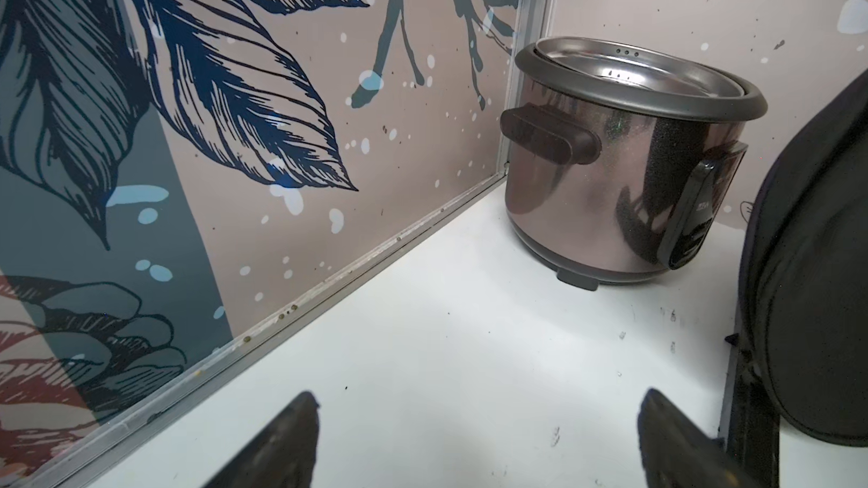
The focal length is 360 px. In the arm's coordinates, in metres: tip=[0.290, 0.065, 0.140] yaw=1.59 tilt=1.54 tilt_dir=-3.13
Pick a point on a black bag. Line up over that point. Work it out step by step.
Black bag: pixel (867, 265)
Going straight down, the gripper lands: below the picture
Gap right in the picture ≈ 0.210 m
Gap up in the picture ≈ 0.091 m
Picture right, in the arm's axes = (cos(yaw), sin(yaw)) = (cos(1.59), sin(1.59)) = (-0.019, 1.000)
Picture up, in the arm's axes = (-sin(yaw), cos(yaw)) = (-1.000, -0.019)
Move = gap right × picture right + gap up × picture up = 0.210 × (-0.019, 1.000) + 0.091 × (-1.000, -0.019) = (-0.095, 0.208) m
Goal = tip + move = (0.290, 0.065) + (-0.095, 0.208) = (0.195, 0.273) m
Length of the move = √((-0.095)² + 0.208²) = 0.229 m
Already lined up (within 0.02 m)? 0.229 ≥ 0.02, so no
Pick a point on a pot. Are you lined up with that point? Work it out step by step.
Pot: pixel (623, 129)
Going straight down, the gripper lands: below the picture
Gap right in the picture ≈ 0.103 m
Gap up in the picture ≈ 0.185 m
Picture right, in the arm's axes = (cos(yaw), sin(yaw)) = (cos(1.59), sin(1.59)) = (-0.019, 1.000)
Picture up, in the arm's axes = (-sin(yaw), cos(yaw)) = (-1.000, -0.019)
Move = gap right × picture right + gap up × picture up = 0.103 × (-0.019, 1.000) + 0.185 × (-1.000, -0.019) = (-0.187, 0.099) m
Goal = tip + move = (0.290, 0.065) + (-0.187, 0.099) = (0.103, 0.164) m
Length of the move = √((-0.187)² + 0.099²) = 0.212 m
Lined up (within 0.02 m)? 0.212 ≥ 0.02, so no
